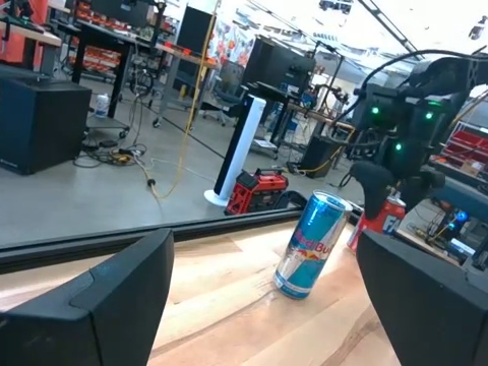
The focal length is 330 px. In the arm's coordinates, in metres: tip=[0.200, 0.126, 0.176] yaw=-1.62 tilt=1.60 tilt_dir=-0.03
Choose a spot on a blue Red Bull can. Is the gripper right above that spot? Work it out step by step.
Blue Red Bull can: pixel (313, 244)
Where the gripper would land: below the picture
Error right in the picture: about 0.120 m
Error up in the picture: about 0.250 m
Picture right, in the arm's axes = (cos(yaw), sin(yaw)) = (cos(-1.62), sin(-1.62)) = (-0.049, -0.999)
Picture up, in the arm's axes = (-sin(yaw), cos(yaw)) = (0.999, -0.049)
Move = error right * picture right + error up * picture up = 0.120 * (-0.049, -0.999) + 0.250 * (0.999, -0.049) = (0.244, -0.132) m
New position = tip + move = (0.200, 0.126) + (0.244, -0.132) = (0.444, -0.006) m
Length of the move = sqrt(0.244^2 + (-0.132)^2) = 0.277 m
Lined up (within 0.02 m)? 0.277 >= 0.02, so no
